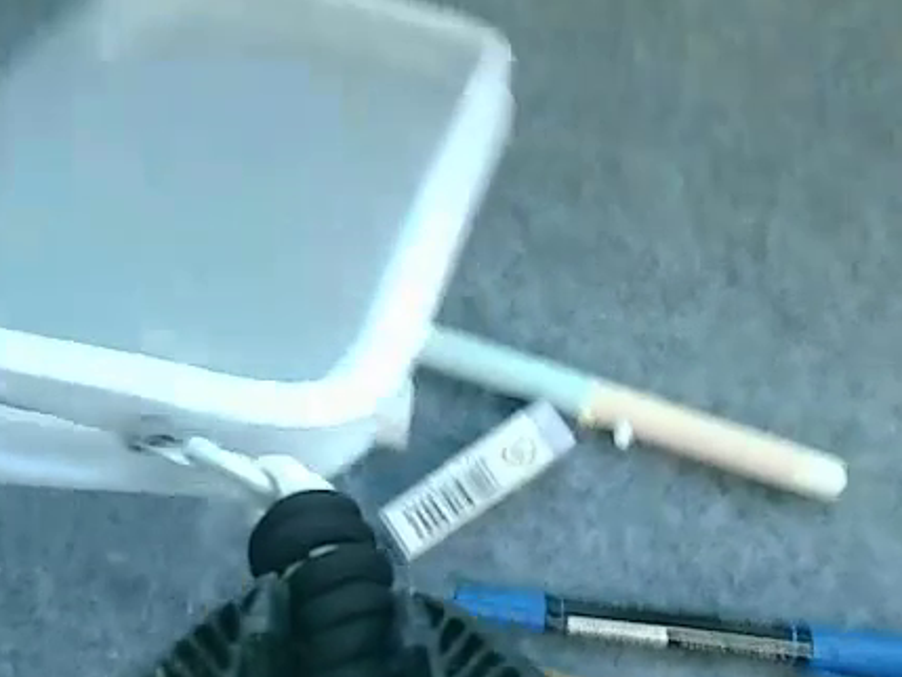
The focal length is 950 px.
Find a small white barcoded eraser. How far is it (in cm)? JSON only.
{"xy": [533, 440], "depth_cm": 27.3}
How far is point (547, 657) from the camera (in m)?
0.27
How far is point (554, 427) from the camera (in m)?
0.28
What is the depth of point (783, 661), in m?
0.27
